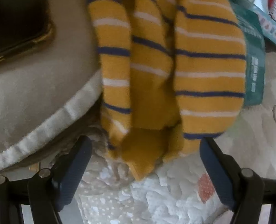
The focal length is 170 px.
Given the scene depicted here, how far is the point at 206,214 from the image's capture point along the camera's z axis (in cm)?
20.1

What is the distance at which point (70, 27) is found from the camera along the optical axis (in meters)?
0.103

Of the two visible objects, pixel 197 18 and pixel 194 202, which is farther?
pixel 194 202

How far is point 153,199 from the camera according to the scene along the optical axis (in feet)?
0.624

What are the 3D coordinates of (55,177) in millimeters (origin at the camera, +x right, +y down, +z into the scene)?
(-40, 33, 72)

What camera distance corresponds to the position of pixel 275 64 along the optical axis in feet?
1.280

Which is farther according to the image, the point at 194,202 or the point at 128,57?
the point at 194,202

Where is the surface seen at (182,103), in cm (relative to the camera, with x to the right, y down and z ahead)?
(4.0, -0.8, 15.1)

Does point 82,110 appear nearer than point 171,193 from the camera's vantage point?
Yes

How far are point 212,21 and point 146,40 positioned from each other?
0.278 feet

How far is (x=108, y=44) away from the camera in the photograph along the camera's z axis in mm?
106

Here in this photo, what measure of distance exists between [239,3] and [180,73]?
313 millimetres

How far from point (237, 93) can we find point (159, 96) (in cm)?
8.1

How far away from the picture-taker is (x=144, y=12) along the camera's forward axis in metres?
0.115

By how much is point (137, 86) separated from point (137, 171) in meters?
0.093

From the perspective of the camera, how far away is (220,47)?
0.496 feet

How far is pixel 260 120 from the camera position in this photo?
0.326m

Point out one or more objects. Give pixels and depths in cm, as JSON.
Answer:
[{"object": "flat green packet", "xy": [254, 62], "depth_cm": 26.9}, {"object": "pale strip", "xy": [272, 29], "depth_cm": 32.4}]
